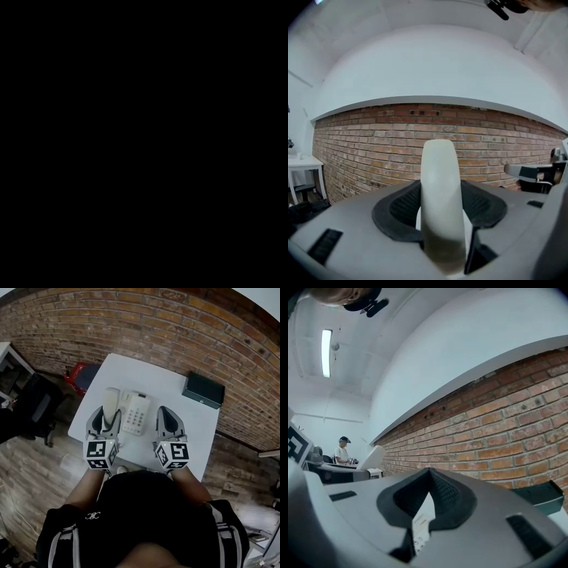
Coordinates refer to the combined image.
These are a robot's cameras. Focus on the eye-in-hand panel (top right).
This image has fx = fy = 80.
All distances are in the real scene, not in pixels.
The distance of the spot at [406, 116] from the spot at [441, 74] is about 40.1 cm.
The spot at [465, 167] lies at a distance from the brick wall seen at [495, 148] of about 28.2 cm.
The actual distance between the spot at [382, 177] and the spot at [381, 140] is close to 29.7 cm.
Along the camera's viewing axis, the spot at [465, 167] is 52.0 cm out.
The camera is separated from the brick wall seen at [495, 148] by 50.4 cm.
The spot at [502, 129] is at a depth of 51.1 cm.
The spot at [502, 129] lies at a distance from the spot at [498, 140] of about 10.3 cm.
Between the spot at [441, 74] and the spot at [406, 116], the more distant from the lens is the spot at [406, 116].
